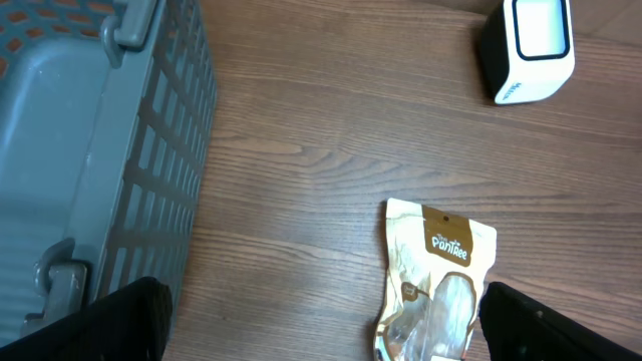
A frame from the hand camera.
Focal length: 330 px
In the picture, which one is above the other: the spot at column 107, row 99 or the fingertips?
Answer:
The spot at column 107, row 99.
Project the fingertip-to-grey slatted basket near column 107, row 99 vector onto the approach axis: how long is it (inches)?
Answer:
About 3.5 in.
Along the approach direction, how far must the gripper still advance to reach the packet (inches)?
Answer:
About 9.2 in.
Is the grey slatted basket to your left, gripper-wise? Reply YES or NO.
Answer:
YES.
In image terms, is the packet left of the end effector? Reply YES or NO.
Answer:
NO.
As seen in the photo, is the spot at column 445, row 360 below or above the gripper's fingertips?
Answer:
Below.
